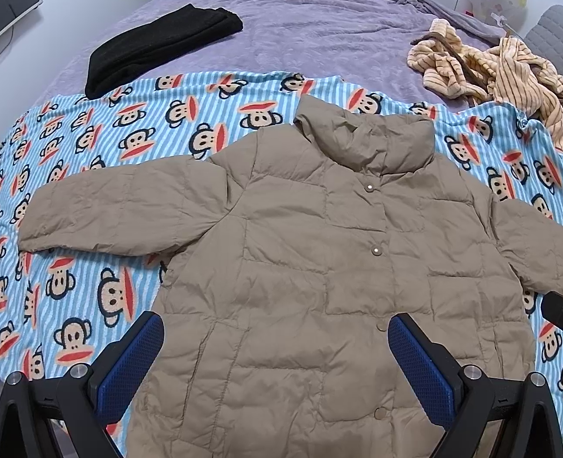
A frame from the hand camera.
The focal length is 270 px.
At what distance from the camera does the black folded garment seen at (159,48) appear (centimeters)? ~54 centimeters.
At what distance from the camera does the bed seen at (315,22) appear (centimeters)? ~65 centimeters.
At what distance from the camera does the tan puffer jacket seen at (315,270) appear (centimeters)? ~32 centimeters.
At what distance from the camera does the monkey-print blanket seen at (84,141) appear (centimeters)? ~44 centimeters.
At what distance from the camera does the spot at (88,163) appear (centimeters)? ~41 centimeters.
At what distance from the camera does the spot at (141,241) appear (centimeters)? ~32 centimeters.
